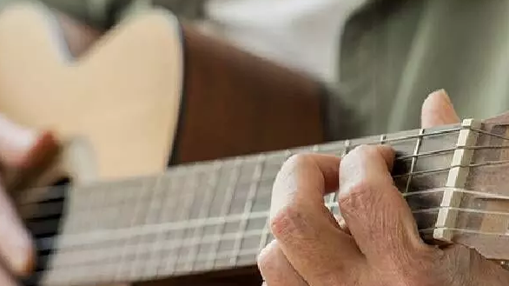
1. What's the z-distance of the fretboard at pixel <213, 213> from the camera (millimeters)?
That's 994 millimeters.
